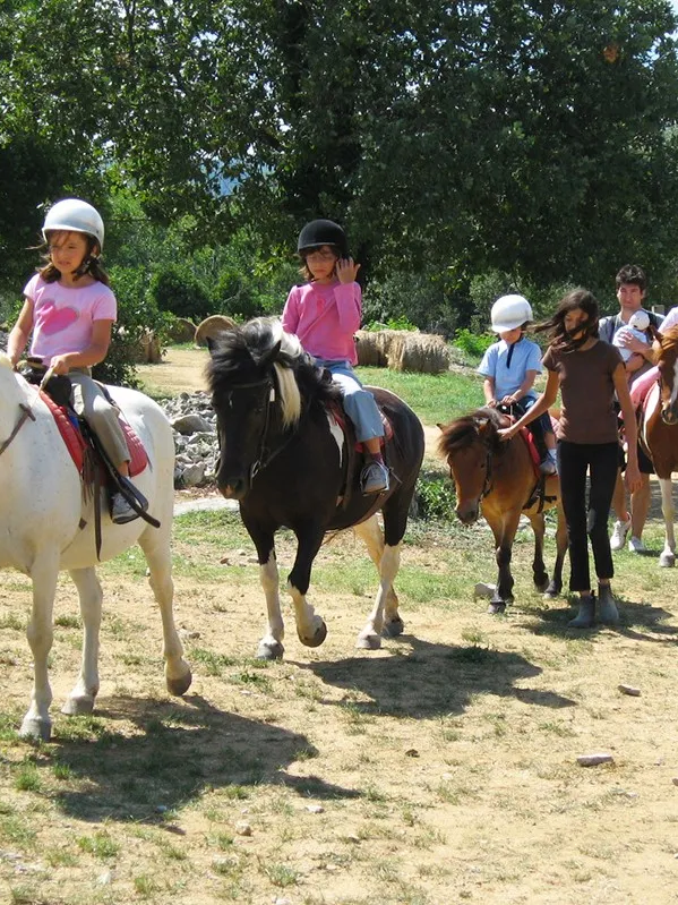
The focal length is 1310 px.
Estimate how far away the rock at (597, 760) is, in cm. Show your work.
Edges: (575, 762), (613, 758)
True size ≈ 18.9 cm
Size in the image = √((613 − 575)² + (762 − 758)²) = 38 px
Depth = focal length × true size / size in the image = 1310 × 18.9 / 38 = 651.6 cm
